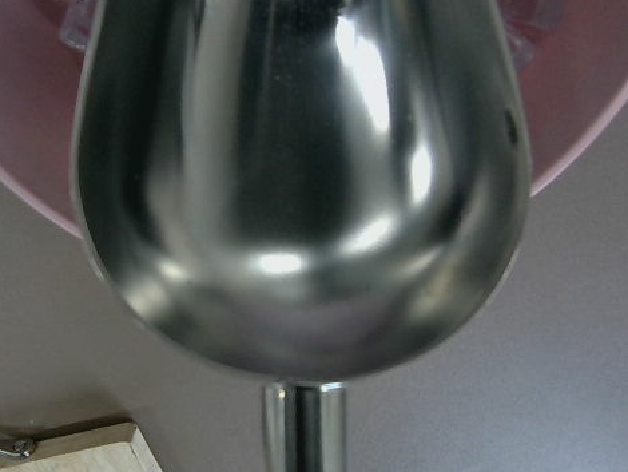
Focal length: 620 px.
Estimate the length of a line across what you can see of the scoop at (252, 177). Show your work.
True size ~ 8.4 cm
Edge pixels: (75, 177), (528, 177)
Apparent size = 528 - 75 = 453 px
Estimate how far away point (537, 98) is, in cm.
18.1
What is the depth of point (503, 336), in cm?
31.2
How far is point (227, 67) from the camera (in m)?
0.100
